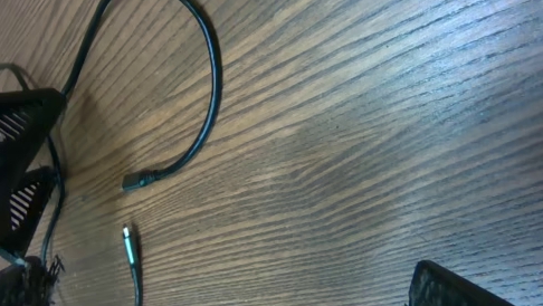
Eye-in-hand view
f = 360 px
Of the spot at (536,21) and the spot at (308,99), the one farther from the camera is the spot at (308,99).
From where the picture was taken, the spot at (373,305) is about 181 mm away.
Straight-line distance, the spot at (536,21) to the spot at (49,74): 316 mm.
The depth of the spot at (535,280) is 147 mm.
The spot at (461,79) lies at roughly 146 mm from the camera.
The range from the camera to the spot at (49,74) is 284 mm.
